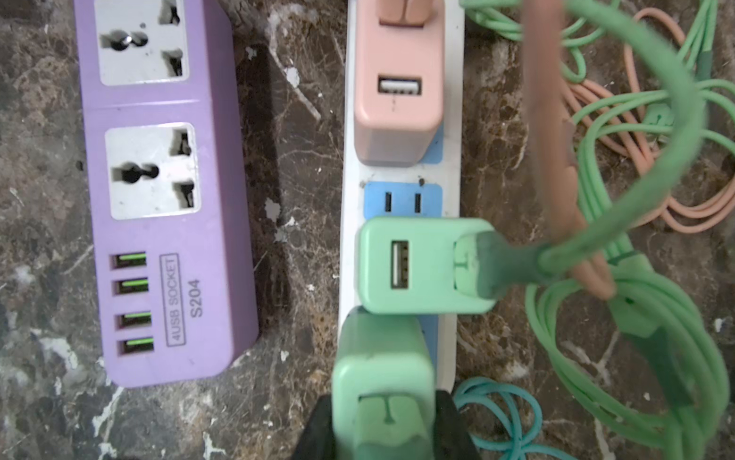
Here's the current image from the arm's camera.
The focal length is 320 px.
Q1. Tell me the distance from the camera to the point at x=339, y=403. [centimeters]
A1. 7.5 cm.

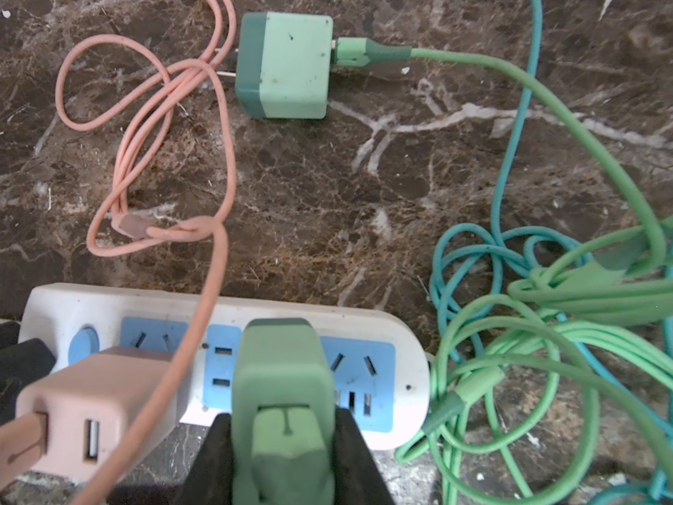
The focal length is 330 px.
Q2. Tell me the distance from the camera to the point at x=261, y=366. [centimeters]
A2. 7.9 cm.

